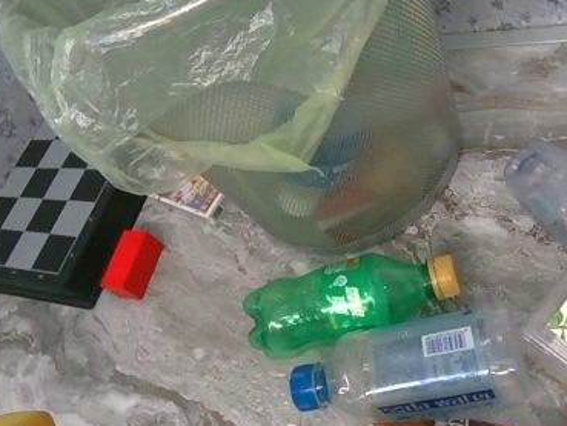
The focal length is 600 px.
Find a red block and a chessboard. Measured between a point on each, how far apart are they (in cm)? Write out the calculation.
Red block: at (137, 254), depth ~ 56.3 cm
Chessboard: at (48, 232), depth ~ 60.5 cm
Difference in the image plane ~ 10.8 cm
Depth difference = 60.5 - 56.3 = 4.2 cm
Straight-line distance = sqrt(difference in the image plane**2 + depth difference**2) = sqrt(10.8**2 + 4.2**2) = 11.6 cm
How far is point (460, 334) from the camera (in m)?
0.382
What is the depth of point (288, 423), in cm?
45.3
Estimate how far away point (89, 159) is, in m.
0.312
